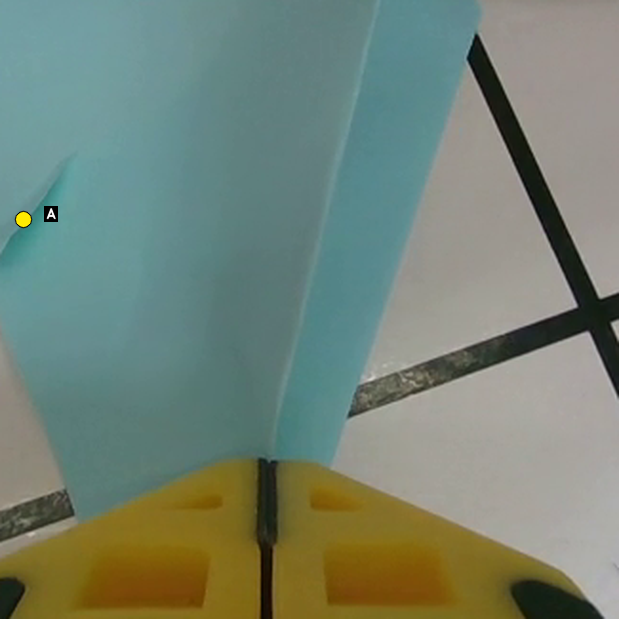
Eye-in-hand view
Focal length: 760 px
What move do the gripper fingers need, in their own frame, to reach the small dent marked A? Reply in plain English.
1.5 inches left, 0.8 inches up and 1.5 inches forward from the fingertips.

